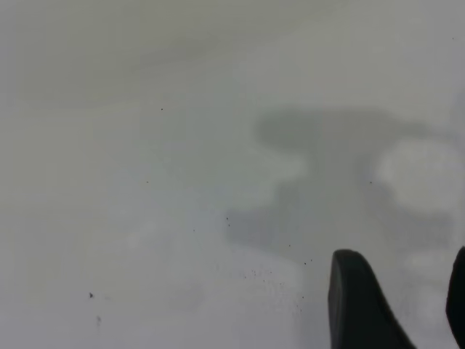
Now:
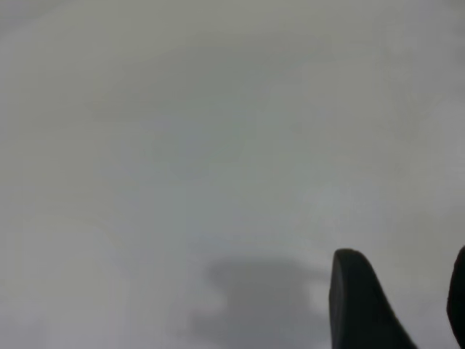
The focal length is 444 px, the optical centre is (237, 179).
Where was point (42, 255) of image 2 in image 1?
out of view
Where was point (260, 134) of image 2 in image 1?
[246, 150]
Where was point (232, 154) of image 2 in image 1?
[208, 184]
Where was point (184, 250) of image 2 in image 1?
[156, 326]
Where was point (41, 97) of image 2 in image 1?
out of view
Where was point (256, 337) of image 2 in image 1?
out of view
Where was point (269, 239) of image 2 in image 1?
[274, 307]
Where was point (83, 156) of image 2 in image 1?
[2, 201]
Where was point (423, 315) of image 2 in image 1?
out of view
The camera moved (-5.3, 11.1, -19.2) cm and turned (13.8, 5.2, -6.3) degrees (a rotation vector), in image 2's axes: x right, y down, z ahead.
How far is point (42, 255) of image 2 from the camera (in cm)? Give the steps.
In image 1: out of view, so can't triangulate
Depth by eye ≈ 52.3 cm
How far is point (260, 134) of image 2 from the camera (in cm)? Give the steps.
In image 1: (246, 150)
Lens distortion: small
Without the rotation = (246, 150) rotated by (-13.8, -5.2, 6.3) degrees = (203, 257)
Parallax in y = 257 − 134 = 123 px
Pixels from centre = 257 − 179 = 78 px
Depth = (focal length × move down − pixels from centre × move ahead) / parallax = (444 × 11.1 − 78 × (-19.2)) / 123 = (4928.4 − (-1497.6)) / 123 = 6426 / 123 = 52.2 cm
